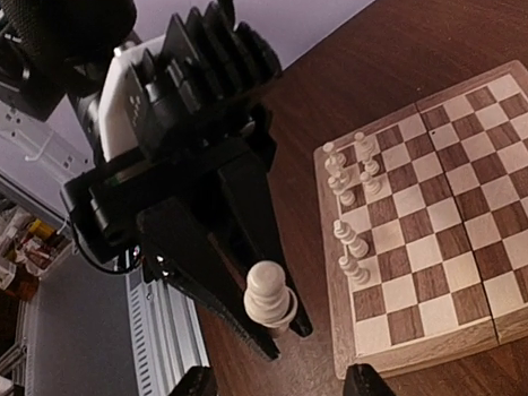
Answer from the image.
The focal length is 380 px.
Suppose you drive the end effector forward by 10 cm. Would you still come up short of the board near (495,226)? (yes/no)
yes

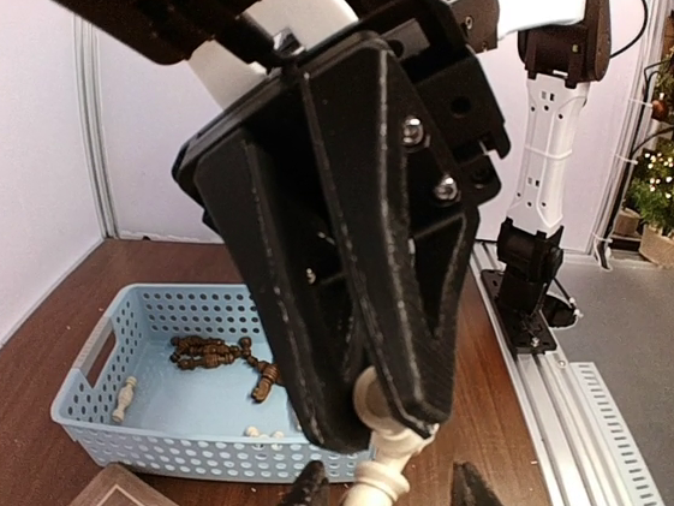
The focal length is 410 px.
Suppose you drive the end effector forward by 10 cm. Would you still come up short of the white pawn near (126,393)? (yes/no)
yes

